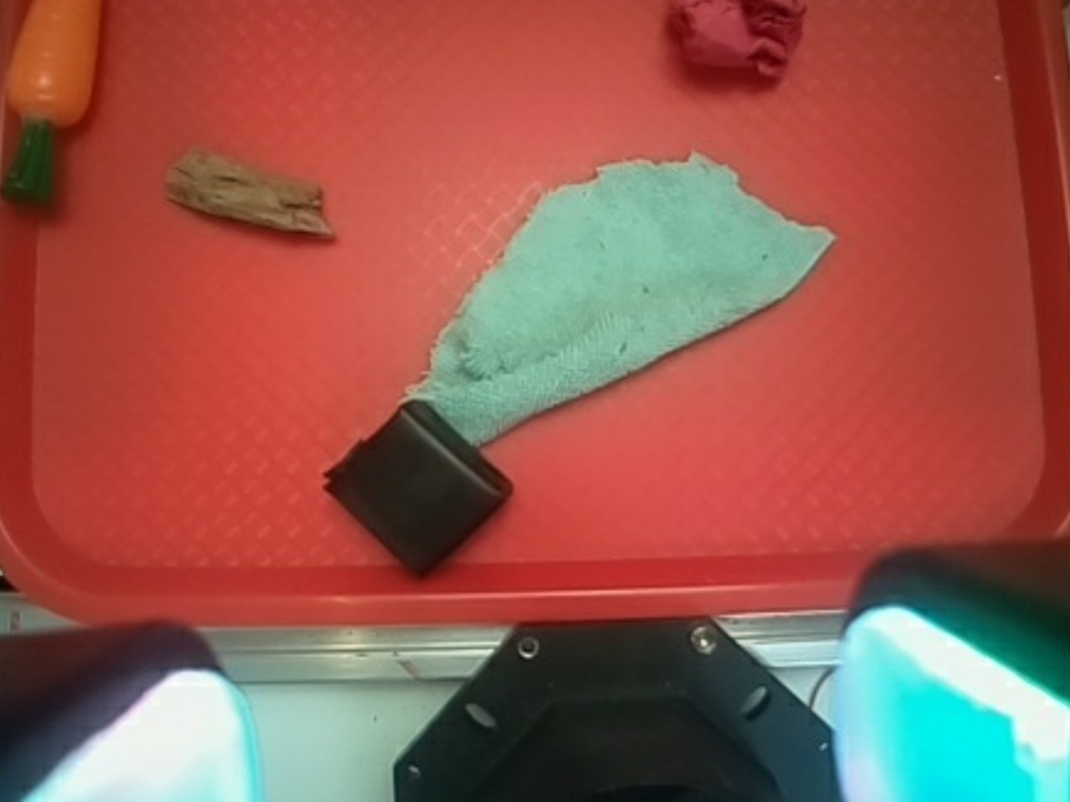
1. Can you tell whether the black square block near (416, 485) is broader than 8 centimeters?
nope
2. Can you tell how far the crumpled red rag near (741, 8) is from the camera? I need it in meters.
approximately 0.286 meters
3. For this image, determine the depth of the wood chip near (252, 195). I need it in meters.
approximately 0.286 meters
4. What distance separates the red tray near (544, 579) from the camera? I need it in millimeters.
approximately 282 millimeters
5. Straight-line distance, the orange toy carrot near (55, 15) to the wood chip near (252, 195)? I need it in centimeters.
approximately 10.6 centimeters
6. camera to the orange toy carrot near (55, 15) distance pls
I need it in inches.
approximately 11.4 inches
